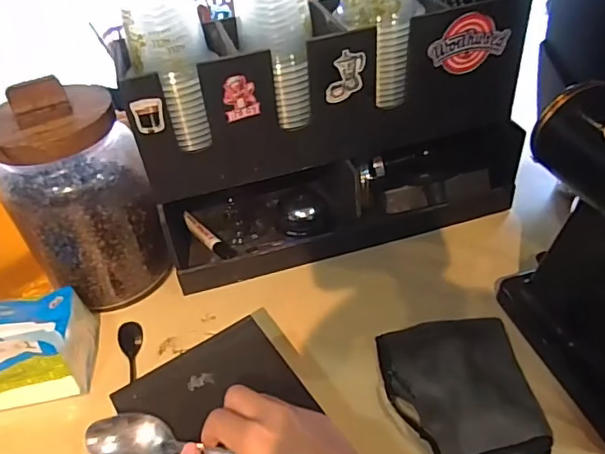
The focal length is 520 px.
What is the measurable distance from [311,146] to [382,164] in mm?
105

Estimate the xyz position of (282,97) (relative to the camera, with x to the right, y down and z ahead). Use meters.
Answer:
(-0.022, -0.133, 0.543)

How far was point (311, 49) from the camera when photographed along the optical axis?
0.490m

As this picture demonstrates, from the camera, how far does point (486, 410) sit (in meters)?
0.417

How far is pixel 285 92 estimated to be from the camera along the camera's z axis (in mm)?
539

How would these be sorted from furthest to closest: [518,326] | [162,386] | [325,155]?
[325,155]
[518,326]
[162,386]

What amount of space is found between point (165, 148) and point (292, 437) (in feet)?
1.028

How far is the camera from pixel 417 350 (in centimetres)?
47.7

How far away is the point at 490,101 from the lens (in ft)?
1.900

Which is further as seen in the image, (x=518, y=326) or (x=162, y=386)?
(x=518, y=326)

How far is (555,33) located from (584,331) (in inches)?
12.49

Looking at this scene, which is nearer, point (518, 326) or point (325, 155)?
point (518, 326)

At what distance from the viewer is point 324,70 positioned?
0.503 m

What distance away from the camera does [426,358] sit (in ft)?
1.540

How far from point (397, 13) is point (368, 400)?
37.0 centimetres

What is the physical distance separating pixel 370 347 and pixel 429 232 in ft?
0.602

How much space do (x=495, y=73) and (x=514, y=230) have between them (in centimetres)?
18.2

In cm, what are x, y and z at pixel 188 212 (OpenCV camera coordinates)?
(-14.7, -1.8, 66.0)

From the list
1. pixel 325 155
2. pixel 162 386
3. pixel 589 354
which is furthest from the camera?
pixel 325 155

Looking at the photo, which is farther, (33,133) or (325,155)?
(325,155)

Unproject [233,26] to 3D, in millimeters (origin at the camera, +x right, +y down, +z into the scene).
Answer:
(-69, -197, 520)

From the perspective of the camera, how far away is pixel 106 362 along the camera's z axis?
0.513 meters

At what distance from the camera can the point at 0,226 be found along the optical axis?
54.5 cm
